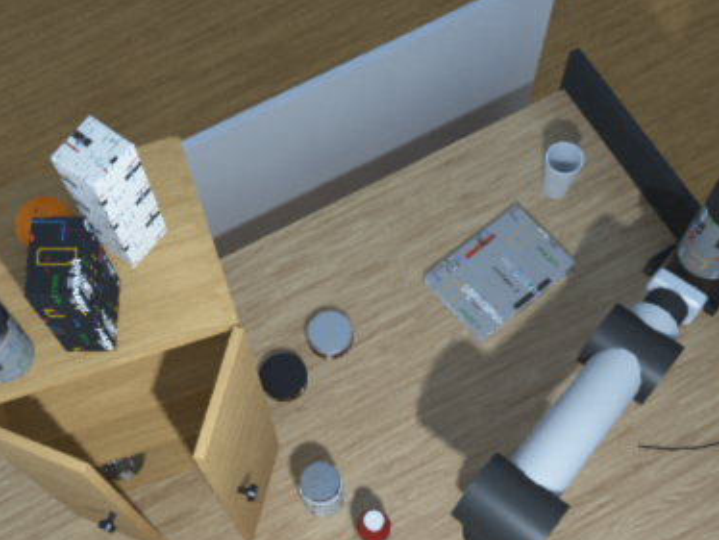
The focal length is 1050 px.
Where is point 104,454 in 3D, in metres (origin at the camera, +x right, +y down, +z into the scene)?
(-0.402, 0.291, 1.631)

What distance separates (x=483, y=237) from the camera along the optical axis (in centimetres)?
197.8

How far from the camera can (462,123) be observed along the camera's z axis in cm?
229.4

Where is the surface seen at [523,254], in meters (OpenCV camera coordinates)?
(0.302, -0.028, 1.962)

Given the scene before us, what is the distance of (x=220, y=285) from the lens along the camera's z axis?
4.413 ft

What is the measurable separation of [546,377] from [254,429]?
0.596 meters

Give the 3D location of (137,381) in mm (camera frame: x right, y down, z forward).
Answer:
(-318, 159, 1487)

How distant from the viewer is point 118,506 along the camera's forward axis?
1.423 m

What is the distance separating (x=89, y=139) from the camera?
118.7cm

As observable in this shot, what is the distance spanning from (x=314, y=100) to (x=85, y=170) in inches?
31.59

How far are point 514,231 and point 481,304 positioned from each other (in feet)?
0.529

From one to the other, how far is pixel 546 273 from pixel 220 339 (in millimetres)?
700

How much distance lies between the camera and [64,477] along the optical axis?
1.356 metres

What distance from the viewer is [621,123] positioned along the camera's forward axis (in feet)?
6.534

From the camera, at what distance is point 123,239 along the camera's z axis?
129.0 centimetres

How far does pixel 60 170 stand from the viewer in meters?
1.195
